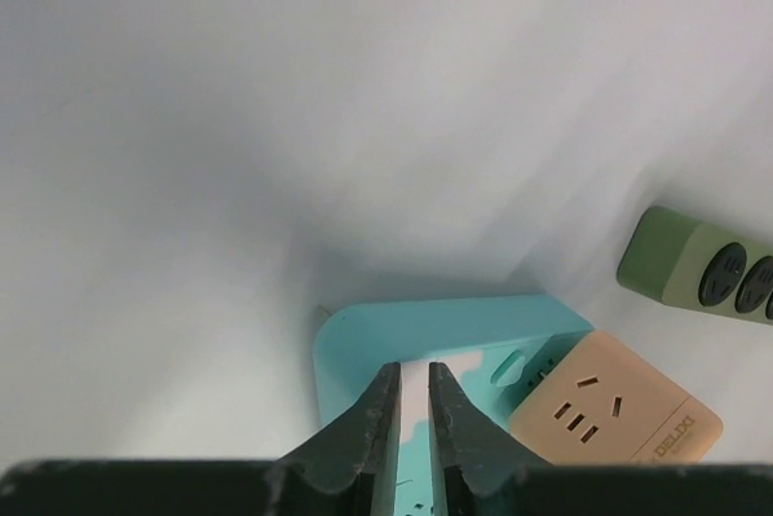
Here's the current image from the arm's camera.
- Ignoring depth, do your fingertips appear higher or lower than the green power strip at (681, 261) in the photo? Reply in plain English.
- In the photo, the fingertips appear lower than the green power strip at (681, 261).
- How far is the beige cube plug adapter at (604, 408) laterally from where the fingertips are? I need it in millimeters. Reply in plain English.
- 73 mm to the right or so.
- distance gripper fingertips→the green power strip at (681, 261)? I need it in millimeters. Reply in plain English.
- approx 166 mm
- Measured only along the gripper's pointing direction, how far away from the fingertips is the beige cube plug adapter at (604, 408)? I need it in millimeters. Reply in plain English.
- 8 mm.
